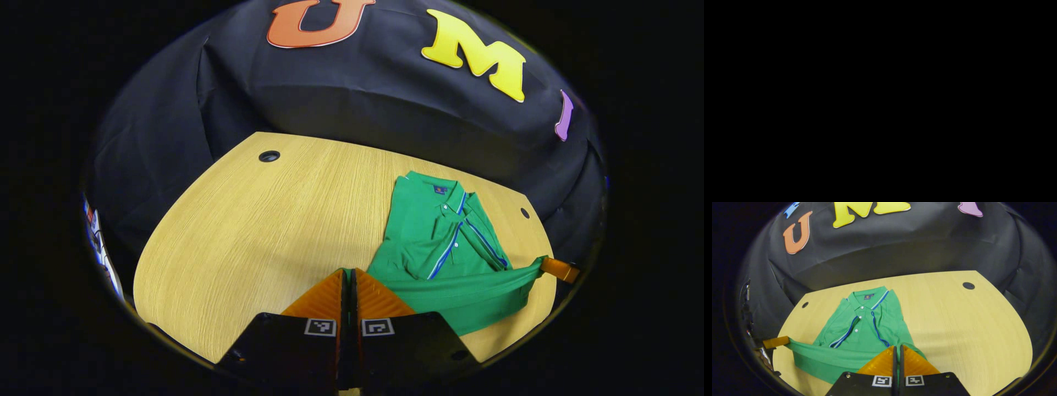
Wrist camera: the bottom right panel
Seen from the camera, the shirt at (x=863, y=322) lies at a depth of 32 cm.
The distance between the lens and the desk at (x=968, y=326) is 22 cm.
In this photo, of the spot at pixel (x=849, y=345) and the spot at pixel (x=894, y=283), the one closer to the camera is the spot at pixel (x=849, y=345).
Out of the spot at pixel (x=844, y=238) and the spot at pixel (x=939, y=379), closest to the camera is the spot at pixel (x=939, y=379).
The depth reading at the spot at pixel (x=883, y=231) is 37 cm.
